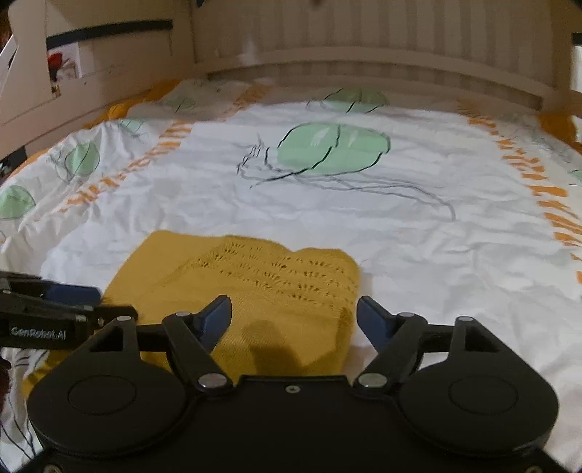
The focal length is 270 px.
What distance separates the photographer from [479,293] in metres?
0.196

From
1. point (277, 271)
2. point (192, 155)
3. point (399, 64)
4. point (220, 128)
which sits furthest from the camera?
point (399, 64)

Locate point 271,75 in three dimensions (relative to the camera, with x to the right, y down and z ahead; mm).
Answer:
(-112, -811, 1183)

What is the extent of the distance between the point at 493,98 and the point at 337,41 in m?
0.754

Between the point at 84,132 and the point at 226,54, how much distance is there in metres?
0.904

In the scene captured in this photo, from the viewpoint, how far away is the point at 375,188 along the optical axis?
1.204 feet

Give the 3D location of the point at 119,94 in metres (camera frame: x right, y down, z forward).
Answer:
(-0.775, -0.639, 0.896)

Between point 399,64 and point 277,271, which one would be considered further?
point 399,64

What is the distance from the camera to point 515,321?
164 millimetres

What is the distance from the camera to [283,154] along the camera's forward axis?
52.0 cm

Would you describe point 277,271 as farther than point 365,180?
No

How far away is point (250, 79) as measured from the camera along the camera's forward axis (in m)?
1.213

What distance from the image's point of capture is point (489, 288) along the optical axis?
0.199m

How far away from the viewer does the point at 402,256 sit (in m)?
0.246

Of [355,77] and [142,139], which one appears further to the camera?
[355,77]

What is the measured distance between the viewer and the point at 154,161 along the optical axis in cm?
56.0

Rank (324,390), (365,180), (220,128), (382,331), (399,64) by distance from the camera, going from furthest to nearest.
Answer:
(399,64) > (220,128) > (365,180) > (382,331) > (324,390)

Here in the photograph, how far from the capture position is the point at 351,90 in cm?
91.5

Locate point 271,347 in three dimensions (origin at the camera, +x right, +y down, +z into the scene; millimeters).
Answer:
(-13, 64, 150)

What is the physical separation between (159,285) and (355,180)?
0.307 m

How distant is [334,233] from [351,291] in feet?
0.368

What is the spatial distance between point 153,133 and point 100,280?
23.89 inches

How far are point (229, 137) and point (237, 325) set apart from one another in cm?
56.0
